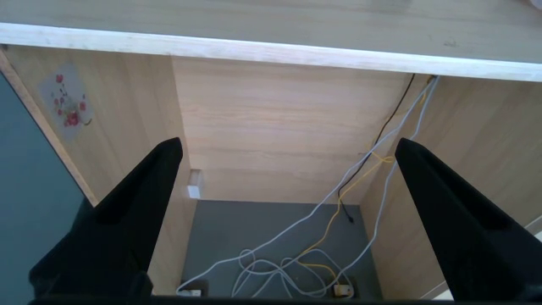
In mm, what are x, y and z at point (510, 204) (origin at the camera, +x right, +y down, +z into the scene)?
(507, 88, 618)

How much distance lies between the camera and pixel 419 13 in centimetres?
30.7

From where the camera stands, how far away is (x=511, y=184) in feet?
2.022

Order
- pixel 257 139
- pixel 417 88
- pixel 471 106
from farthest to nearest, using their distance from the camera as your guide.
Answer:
pixel 257 139 → pixel 417 88 → pixel 471 106

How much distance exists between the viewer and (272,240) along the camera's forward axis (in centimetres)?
120.5

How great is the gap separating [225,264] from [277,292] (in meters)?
0.227

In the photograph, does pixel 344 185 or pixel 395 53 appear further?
pixel 344 185

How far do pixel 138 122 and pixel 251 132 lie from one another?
0.456 metres

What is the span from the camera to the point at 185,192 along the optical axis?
105.7 cm

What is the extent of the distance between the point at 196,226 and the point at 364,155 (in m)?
0.758

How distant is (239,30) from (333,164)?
0.949 meters

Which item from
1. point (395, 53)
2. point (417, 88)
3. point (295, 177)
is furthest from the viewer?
point (295, 177)

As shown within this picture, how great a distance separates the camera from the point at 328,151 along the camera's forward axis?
3.576ft

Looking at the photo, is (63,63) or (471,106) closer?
(63,63)

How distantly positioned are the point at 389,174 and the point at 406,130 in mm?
187

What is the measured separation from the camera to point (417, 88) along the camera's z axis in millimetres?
885

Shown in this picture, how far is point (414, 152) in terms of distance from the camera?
113 millimetres

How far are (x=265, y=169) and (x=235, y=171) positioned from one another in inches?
4.88

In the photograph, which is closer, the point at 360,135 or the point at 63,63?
the point at 63,63

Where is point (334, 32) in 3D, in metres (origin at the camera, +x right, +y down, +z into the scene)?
(0.055, -0.117, 0.255)

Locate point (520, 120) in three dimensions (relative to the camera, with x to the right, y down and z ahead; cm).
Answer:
(51.6, -9.0, 60.1)

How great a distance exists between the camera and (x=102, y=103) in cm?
45.6

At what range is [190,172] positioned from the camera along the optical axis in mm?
1115
